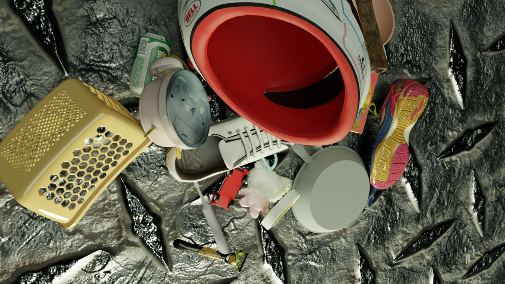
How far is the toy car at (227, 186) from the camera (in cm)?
68.4
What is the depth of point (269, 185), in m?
0.68
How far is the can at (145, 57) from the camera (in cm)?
58.0
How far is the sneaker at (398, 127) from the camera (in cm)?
78.7
